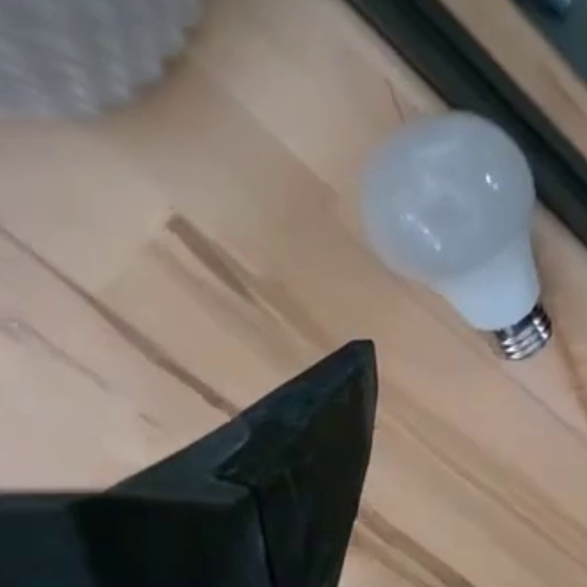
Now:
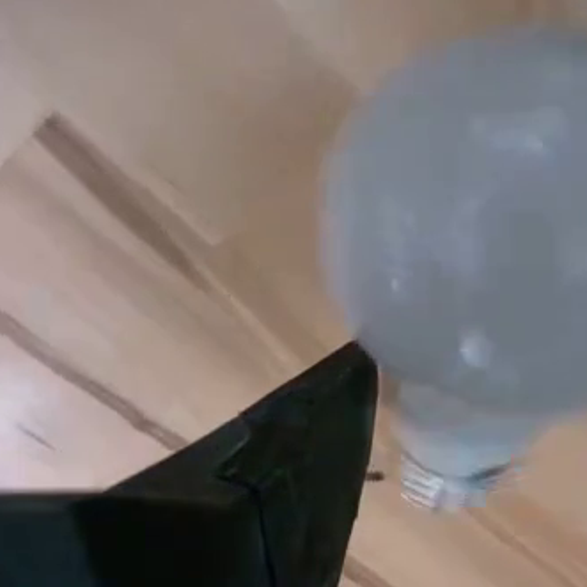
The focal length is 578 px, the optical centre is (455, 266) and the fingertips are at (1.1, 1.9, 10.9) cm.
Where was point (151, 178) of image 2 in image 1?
[226, 243]
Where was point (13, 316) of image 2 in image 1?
[141, 331]
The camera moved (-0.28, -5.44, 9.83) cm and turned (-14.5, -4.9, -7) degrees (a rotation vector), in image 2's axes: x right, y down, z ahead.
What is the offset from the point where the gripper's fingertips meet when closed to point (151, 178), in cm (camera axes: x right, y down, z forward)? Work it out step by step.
Match in image 1: (226, 243)
Lens distortion: small
Without the rotation = (226, 243) rotated by (14.5, 4.9, 7) degrees = (286, 69)
Parallax in x = 286 - 151 = 135 px
Pixels from centre = 286 - 455 = -169 px
Depth = (focal length × move right - pixels from centre × move ahead) / parallax = (578 × (-0.28) - (-169) × 9.83) / 135 = (-161.84 - (-1661.27)) / 135 = 1499.43 / 135 = 11.1 cm
Right of the camera = (x - centre x) × depth / focal length = (151 - 455) × 11.1 / 578 = -5.8 cm
Down from the camera = (y - centre y) × depth / focal length = (178 - 266) × 11.1 / 578 = -1.7 cm
Offset = (right, down, depth) - fingertips = (-5.8, -1.7, 11.1) - (1.1, 1.9, 10.9) = (-6.9, -3.6, 0.2) cm
If I closed now, would that point be between the fingertips? no
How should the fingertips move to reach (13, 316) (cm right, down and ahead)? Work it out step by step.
Match in image 1: (141, 331)
Lens distortion: small
Without the rotation = (141, 331) rotated by (14.5, 4.9, 7) degrees = (203, 150)
Parallax in x = 203 - 13 = 190 px
Pixels from centre = 203 - 455 = -252 px
Depth = (focal length × move right - pixels from centre × move ahead) / parallax = (578 × (-0.28) - (-252) × 9.83) / 190 = (-161.84 - (-2477.16)) / 190 = 2315.32 / 190 = 12.2 cm
Right of the camera = (x - centre x) × depth / focal length = (13 - 455) × 12.2 / 578 = -9.3 cm
Down from the camera = (y - centre y) × depth / focal length = (316 - 266) × 12.2 / 578 = 1.1 cm
Offset = (right, down, depth) - fingertips = (-9.3, 1.1, 12.2) - (1.1, 1.9, 10.9) = (-10.4, -0.8, 1.3) cm
If I closed now, would that point be between the fingertips? no
